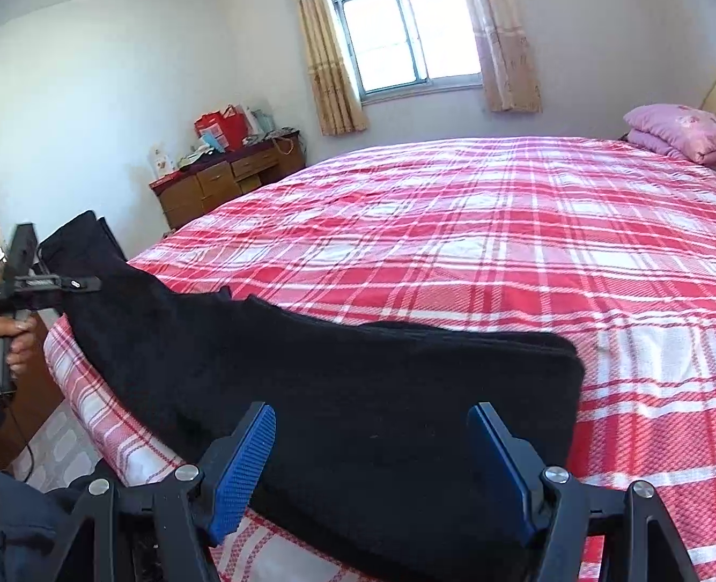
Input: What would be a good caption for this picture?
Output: Handling black fabric on a plaid bed
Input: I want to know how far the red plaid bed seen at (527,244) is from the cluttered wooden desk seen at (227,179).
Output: About 215 cm.
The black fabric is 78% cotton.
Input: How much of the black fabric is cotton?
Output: 78%
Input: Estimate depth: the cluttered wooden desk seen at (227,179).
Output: About 204 cm.
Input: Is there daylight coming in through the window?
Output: Yes, bright daylight is coming through the window.
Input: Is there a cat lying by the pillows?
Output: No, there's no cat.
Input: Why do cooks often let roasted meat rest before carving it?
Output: Resting helps the meat hold on to its juices when it is cut.
